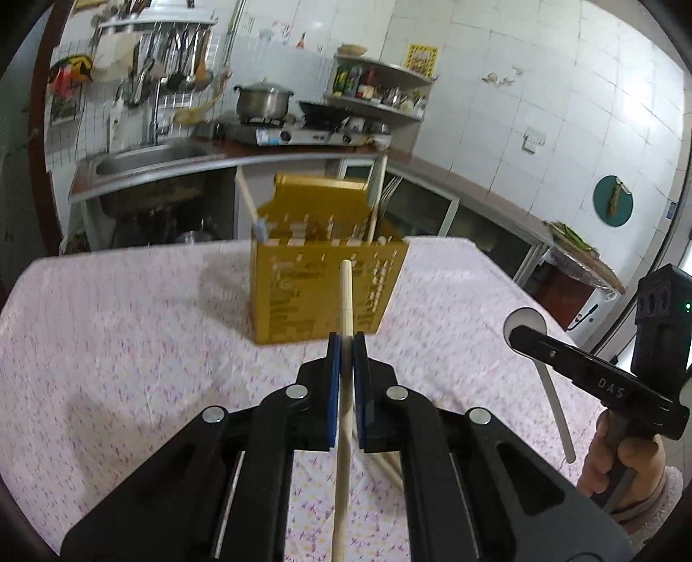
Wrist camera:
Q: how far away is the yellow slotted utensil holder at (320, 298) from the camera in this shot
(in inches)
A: 10.4 inches from the camera.
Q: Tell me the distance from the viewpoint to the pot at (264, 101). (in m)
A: Maybe 0.931 metres.
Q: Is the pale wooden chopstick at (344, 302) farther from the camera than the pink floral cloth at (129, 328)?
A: nope
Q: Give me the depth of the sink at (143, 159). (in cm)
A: About 75.7 centimetres.
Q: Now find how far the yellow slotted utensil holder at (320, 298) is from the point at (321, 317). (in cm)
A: Best guess: 2.8 centimetres.
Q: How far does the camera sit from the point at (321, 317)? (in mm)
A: Roughly 283 millimetres.
